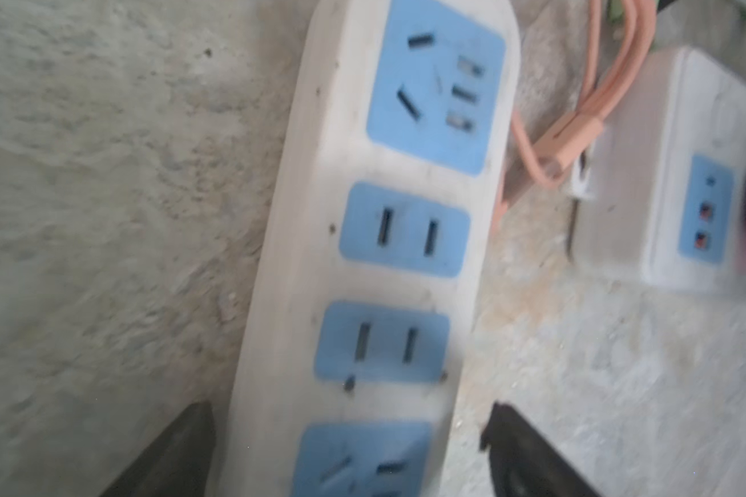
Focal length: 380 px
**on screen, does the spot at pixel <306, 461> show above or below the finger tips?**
below

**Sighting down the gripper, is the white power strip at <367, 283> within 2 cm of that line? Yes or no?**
no

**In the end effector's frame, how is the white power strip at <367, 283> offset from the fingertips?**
right by 0.5 cm / up by 3.5 cm / forward by 0.6 cm

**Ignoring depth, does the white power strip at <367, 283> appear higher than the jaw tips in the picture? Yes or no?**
yes

